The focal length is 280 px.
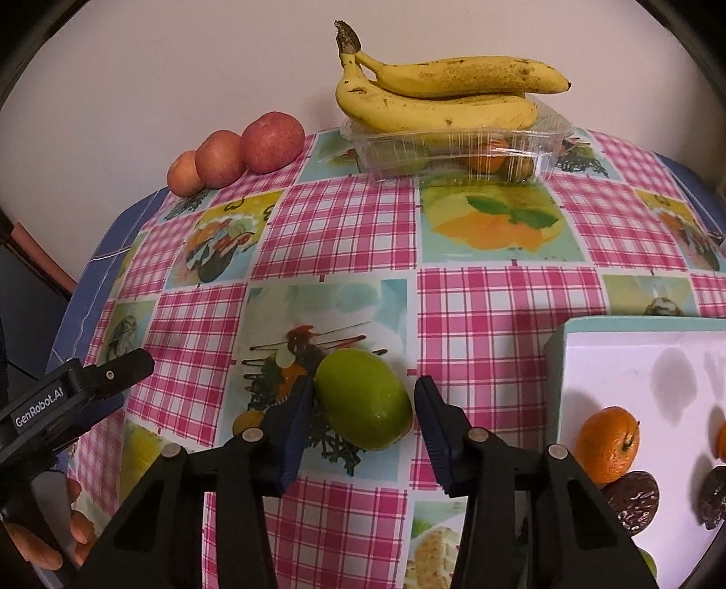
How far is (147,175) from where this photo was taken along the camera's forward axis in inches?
14.97

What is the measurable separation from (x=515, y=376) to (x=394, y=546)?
10.8cm

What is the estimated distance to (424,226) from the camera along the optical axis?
181 millimetres

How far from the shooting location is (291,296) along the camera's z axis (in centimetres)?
18.3

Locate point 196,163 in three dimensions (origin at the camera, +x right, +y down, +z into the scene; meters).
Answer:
(-0.215, -0.193, 0.279)

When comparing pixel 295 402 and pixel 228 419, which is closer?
pixel 295 402

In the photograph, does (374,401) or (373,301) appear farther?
(373,301)

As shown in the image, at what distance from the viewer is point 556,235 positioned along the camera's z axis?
0.502 feet

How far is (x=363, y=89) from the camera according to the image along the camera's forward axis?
16.0 cm

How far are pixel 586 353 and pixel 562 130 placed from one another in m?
0.162

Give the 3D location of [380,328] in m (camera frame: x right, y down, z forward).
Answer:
(0.011, 0.010, 0.158)

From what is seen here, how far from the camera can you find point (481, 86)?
0.520 feet

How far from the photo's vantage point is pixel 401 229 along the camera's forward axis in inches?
7.27

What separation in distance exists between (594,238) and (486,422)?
152 mm

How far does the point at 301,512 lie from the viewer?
0.118 metres

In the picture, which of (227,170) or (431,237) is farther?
(227,170)

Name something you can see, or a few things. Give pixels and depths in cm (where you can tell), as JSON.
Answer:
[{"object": "green oval fruit", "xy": [363, 399], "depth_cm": 10.8}, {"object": "orange fruit", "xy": [488, 161], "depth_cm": 17.9}, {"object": "mandarin", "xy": [610, 446]}, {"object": "clear plastic container", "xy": [454, 148]}]

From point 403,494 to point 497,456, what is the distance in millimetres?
72
